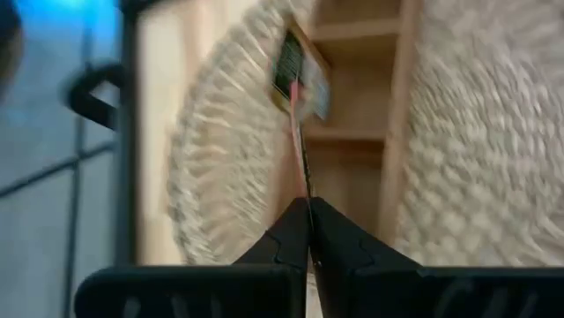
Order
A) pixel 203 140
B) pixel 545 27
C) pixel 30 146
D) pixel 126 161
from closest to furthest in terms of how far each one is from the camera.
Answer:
pixel 545 27, pixel 203 140, pixel 126 161, pixel 30 146

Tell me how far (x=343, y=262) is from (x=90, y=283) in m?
0.047

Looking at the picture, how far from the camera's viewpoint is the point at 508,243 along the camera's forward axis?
0.170 metres

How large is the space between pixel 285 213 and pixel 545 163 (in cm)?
18.1

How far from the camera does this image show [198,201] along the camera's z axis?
0.267 meters

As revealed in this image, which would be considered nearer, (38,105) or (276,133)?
(276,133)

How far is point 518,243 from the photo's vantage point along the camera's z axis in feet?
0.550

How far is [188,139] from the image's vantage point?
29.6 cm

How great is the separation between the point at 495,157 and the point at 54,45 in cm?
303.7

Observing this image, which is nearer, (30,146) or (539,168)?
(539,168)

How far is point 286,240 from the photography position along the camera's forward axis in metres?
0.071

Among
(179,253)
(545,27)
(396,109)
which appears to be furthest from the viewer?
(179,253)

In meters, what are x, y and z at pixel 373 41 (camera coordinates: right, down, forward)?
(0.063, -0.084, 0.199)

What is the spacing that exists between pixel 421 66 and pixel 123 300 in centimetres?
24.2

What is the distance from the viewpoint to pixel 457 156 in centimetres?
19.3

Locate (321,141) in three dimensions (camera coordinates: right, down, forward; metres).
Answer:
(0.026, -0.014, 0.200)

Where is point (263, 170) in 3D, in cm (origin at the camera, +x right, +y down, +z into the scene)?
(-1.8, 0.7, 25.2)

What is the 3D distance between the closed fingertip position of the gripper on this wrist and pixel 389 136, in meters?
0.084

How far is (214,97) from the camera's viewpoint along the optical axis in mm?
299

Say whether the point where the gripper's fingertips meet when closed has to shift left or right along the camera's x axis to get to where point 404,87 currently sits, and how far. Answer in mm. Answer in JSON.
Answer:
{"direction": "right", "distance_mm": 63}

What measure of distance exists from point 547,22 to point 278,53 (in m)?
0.189

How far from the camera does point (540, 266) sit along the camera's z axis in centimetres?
16.1

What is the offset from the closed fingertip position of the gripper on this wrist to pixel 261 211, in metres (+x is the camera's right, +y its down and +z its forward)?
(-0.029, 0.022, 0.131)

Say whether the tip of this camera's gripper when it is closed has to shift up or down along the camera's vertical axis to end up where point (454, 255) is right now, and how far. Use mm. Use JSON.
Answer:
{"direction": "down", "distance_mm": 40}

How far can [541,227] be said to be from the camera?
0.166 meters

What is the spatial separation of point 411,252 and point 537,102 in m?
0.127

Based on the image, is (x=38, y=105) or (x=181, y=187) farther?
(x=38, y=105)
